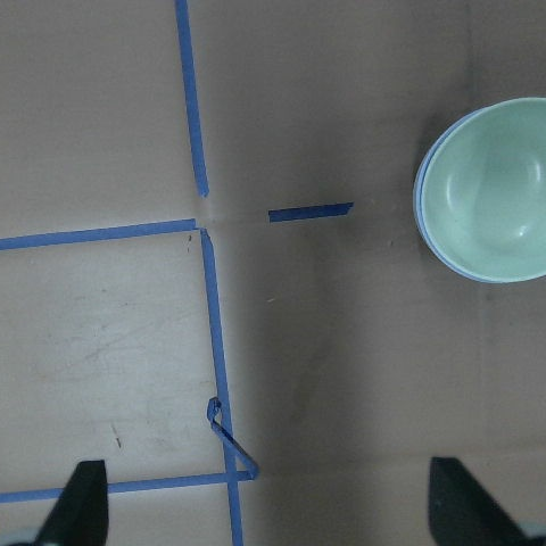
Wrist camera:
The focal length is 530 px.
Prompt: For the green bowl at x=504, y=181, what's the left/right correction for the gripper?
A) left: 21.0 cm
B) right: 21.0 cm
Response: B

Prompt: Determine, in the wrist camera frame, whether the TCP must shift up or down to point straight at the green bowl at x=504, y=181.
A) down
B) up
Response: B

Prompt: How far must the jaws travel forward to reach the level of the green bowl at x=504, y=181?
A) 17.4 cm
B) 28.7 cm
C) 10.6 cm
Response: B

